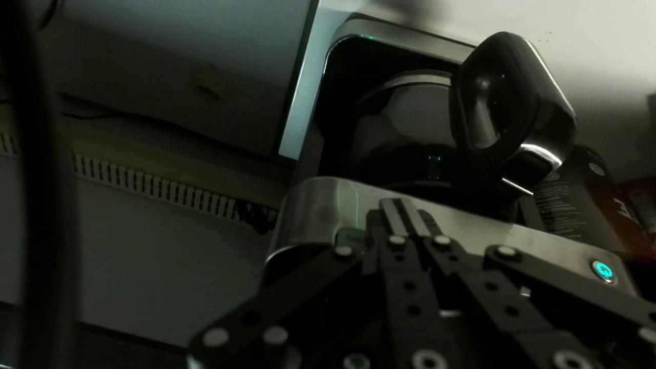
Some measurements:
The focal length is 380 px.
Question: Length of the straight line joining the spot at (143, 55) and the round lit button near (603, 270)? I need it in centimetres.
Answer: About 63.3 centimetres, straight-line.

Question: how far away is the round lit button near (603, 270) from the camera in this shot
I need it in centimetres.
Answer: 17.9 centimetres.

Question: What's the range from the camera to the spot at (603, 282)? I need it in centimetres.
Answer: 17.4 centimetres.

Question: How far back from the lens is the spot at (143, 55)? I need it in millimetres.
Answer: Roughly 585 millimetres.

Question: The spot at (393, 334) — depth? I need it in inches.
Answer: Estimated at 3.2 inches.

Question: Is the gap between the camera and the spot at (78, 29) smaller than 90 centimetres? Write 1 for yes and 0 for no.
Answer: 1

